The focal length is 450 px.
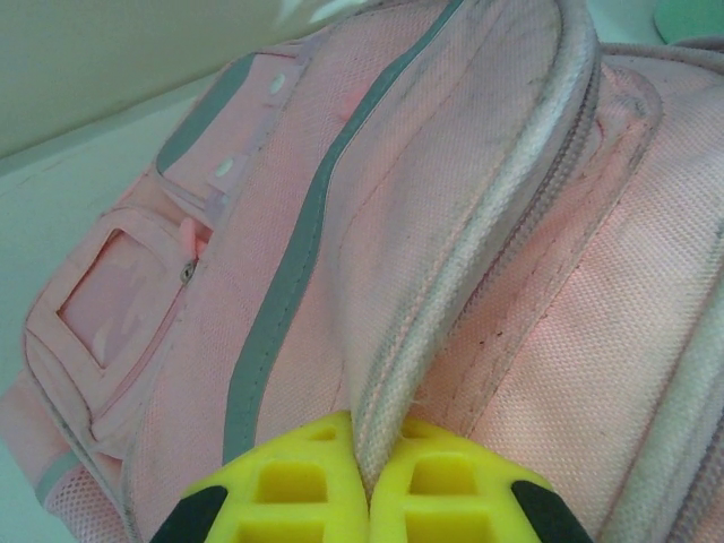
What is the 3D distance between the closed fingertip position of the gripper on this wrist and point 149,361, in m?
0.210

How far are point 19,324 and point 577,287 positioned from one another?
1.351 ft

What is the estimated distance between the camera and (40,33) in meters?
0.353

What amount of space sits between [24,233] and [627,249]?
17.80 inches

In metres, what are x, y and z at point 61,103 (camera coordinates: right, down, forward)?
(-0.279, -0.155, 0.407)

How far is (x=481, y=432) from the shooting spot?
0.085 meters

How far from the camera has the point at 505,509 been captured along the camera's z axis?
5.7 centimetres

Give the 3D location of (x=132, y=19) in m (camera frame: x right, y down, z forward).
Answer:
(-0.194, -0.212, 0.372)

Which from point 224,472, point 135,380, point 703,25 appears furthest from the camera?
point 703,25

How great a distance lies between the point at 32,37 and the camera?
0.353 meters

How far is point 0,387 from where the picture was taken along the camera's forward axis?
33.2cm

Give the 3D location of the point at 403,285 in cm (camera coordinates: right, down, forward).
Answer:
(0.7, 0.3, 7.9)

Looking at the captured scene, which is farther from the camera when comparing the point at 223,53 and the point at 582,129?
the point at 223,53

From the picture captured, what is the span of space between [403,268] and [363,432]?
1.15 inches

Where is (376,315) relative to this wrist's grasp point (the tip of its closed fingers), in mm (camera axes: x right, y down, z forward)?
(1, -27, -11)

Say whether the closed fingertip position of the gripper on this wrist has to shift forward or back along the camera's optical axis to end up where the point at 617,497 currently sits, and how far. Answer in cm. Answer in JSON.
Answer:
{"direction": "back", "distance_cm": 2.2}

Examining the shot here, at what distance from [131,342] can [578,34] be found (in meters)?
0.273

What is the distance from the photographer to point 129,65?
1.322ft

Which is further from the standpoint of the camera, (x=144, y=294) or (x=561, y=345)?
(x=144, y=294)

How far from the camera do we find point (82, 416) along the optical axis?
10.07 inches

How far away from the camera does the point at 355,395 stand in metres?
0.077

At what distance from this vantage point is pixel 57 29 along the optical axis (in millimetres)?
355

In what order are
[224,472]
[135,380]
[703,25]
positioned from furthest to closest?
[703,25] → [135,380] → [224,472]

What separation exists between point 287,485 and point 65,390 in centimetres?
26.0

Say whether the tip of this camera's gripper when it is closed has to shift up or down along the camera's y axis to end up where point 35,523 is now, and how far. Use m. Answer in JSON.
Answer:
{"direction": "down", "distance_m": 0.135}

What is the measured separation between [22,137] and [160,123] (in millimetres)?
136

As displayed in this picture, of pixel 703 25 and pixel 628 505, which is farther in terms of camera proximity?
pixel 703 25
